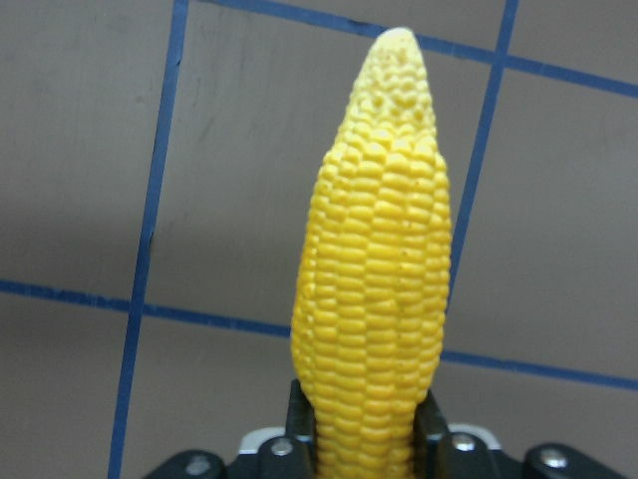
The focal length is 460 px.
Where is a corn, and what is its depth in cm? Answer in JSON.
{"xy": [369, 314], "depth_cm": 12.2}
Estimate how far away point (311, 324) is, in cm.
12.7
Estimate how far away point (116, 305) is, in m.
0.355
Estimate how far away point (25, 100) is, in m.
0.331
